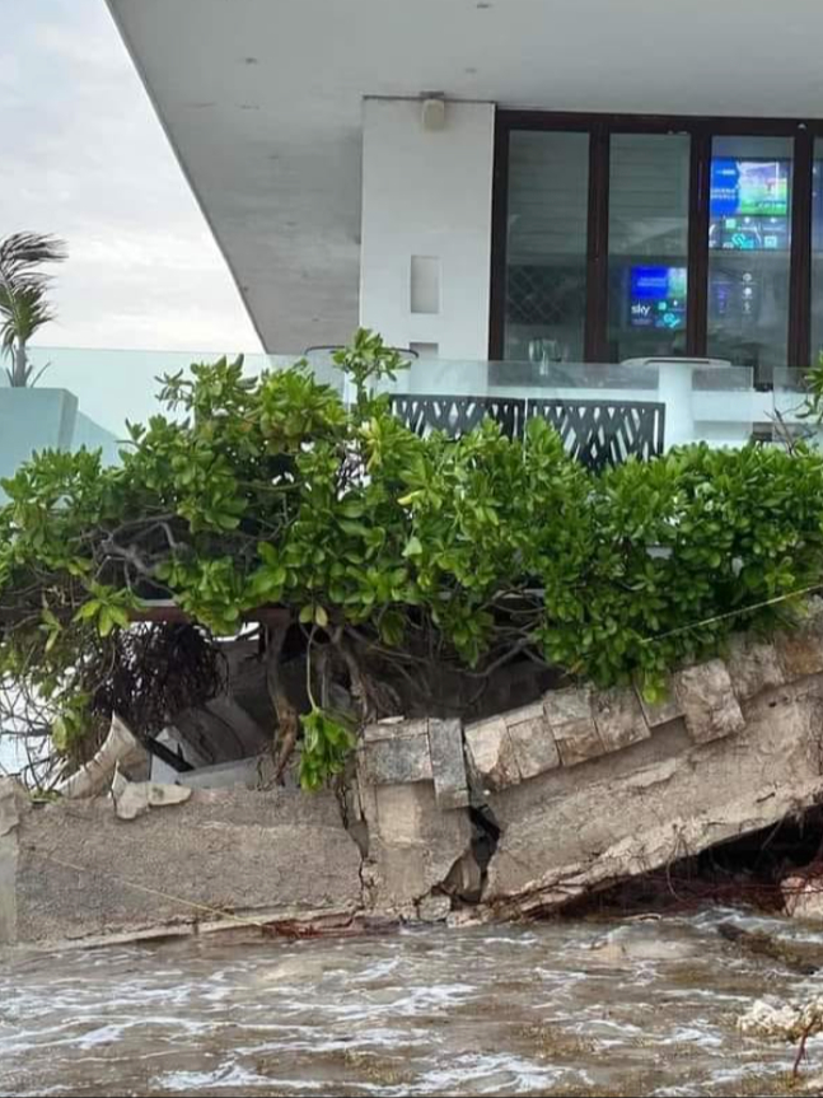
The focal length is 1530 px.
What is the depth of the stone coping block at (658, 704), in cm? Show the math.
Edges: (652, 688), (662, 725)
True size ≈ 18.5 cm
Size in pixels = √((662 − 652)² + (725 − 688)²) = 38 px
Distance = focal length × true size / size in pixels = 1530 × 18.5 / 38 = 744.9 cm
